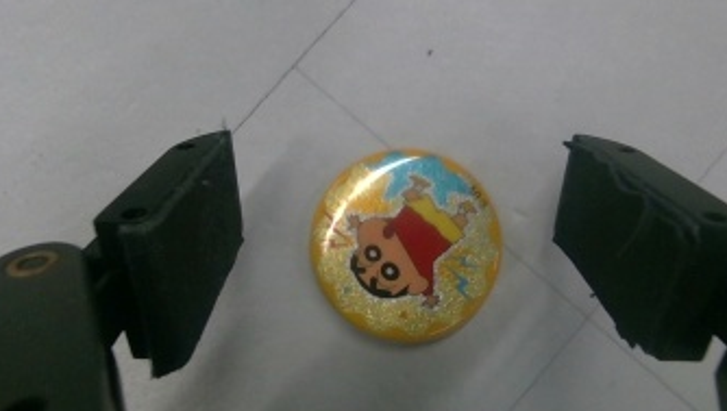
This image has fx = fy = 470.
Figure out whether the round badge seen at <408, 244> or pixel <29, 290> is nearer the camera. pixel <29, 290>
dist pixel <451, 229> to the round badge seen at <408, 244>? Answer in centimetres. around 1.0 centimetres
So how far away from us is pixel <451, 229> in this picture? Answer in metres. around 0.106 metres
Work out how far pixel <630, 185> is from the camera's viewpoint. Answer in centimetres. around 7.8 centimetres
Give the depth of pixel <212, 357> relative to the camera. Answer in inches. around 4.3 inches
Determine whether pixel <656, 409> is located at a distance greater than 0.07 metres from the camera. yes
